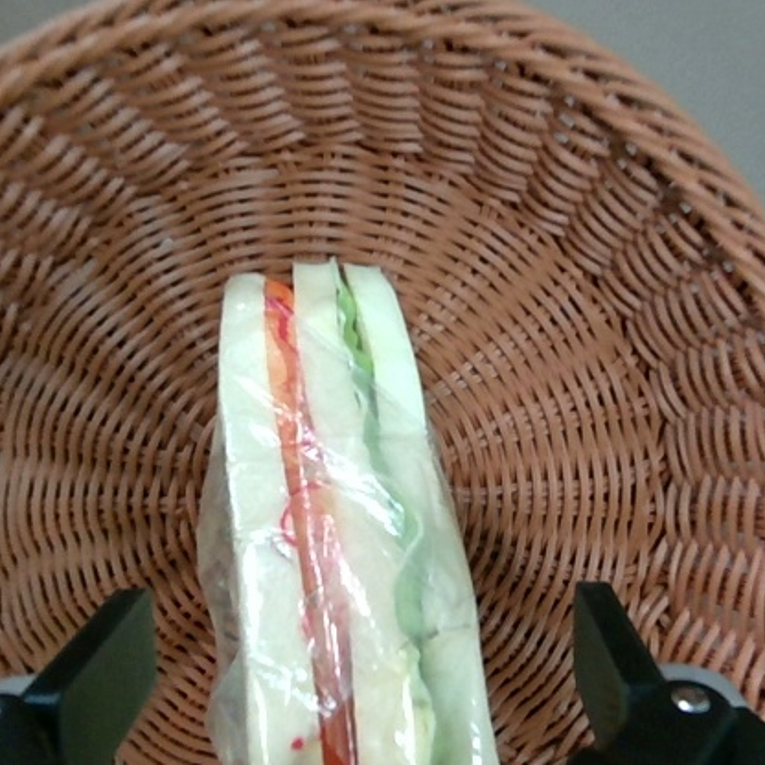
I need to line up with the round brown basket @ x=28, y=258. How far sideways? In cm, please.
About 10.8 cm left, I think.
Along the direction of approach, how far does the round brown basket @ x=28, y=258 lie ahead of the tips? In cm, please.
That'd be 7.2 cm.
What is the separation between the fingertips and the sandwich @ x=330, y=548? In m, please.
About 0.021 m from the sandwich @ x=330, y=548.
